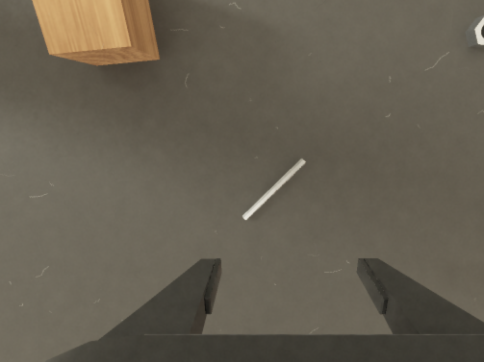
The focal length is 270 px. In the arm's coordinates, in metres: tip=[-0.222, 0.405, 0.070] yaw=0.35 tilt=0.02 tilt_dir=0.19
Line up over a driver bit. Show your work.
Driver bit: at (274, 188)
Going straight down, the gripper lands at: (277, 206)
Gap right in the picture: about -0.003 m
Gap up in the picture: about 0.013 m
Picture right, in the arm's axes = (cos(yaw), sin(yaw)) = (cos(0.35), sin(0.35)) = (0.939, 0.343)
Picture up, in the arm's axes = (-sin(yaw), cos(yaw)) = (-0.343, 0.939)
Move = gap right * picture right + gap up * picture up = -0.003 * (0.939, 0.343) + 0.013 * (-0.343, 0.939) = (-0.007, 0.011) m
Target = tip + move = (-0.222, 0.405) + (-0.007, 0.011) = (-0.229, 0.416) m
Length of the move = sqrt((-0.007)^2 + 0.011^2) = 0.013 m
Lined up already (within 0.02 m)? 0.013 < 0.02, so yes
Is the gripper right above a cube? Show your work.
Cube: at (93, 13)
Going straight down, the gripper lands at: (277, 206)
Gap right in the picture: about -0.074 m
Gap up in the picture: about 0.094 m
Picture right, in the arm's axes = (cos(yaw), sin(yaw)) = (cos(0.35), sin(0.35)) = (0.939, 0.343)
Picture up, in the arm's axes = (-sin(yaw), cos(yaw)) = (-0.343, 0.939)
Move = gap right * picture right + gap up * picture up = -0.074 * (0.939, 0.343) + 0.094 * (-0.343, 0.939) = (-0.102, 0.063) m
Target = tip + move = (-0.222, 0.405) + (-0.102, 0.063) = (-0.324, 0.468) m
Length of the move = sqrt((-0.102)^2 + 0.063^2) = 0.120 m
Lined up (within 0.02 m)? 0.120 >= 0.02, so no
